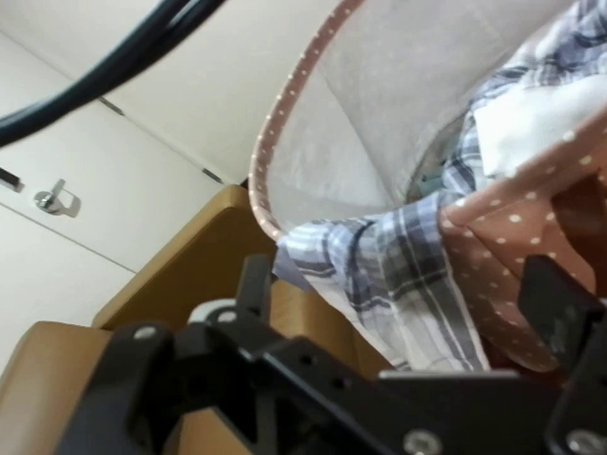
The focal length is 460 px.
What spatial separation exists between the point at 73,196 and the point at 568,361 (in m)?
1.963

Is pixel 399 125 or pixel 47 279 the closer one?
pixel 399 125

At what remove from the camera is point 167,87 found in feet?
7.907

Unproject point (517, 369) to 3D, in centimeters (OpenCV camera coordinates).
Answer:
(11.9, 7.9, 25.6)

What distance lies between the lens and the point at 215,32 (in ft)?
7.526

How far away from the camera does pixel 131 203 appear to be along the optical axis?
2.053 m

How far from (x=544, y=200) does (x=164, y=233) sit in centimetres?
202.8

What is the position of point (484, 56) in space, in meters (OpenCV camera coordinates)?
(0.198, -0.187, 0.505)

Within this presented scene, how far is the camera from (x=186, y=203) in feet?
7.762

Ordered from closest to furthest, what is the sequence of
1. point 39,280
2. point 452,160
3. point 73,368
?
point 452,160, point 73,368, point 39,280

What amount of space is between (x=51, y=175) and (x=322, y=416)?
199.9cm

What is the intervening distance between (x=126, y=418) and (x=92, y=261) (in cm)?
178.5

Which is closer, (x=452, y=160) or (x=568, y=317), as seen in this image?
(x=568, y=317)

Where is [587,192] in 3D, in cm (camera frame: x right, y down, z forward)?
(12.3, -1.5, 19.9)

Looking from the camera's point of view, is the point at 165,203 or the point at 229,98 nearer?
the point at 165,203

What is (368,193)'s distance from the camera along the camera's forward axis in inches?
20.33

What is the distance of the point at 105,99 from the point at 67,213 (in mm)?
867

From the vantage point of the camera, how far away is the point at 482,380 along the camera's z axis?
96mm

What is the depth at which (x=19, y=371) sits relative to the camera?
1.183 meters

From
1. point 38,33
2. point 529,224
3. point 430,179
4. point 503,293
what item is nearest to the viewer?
point 529,224

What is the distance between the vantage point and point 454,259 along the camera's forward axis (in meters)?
0.250

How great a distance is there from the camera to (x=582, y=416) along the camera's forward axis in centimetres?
7.4

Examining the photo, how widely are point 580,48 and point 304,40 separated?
85.73 inches
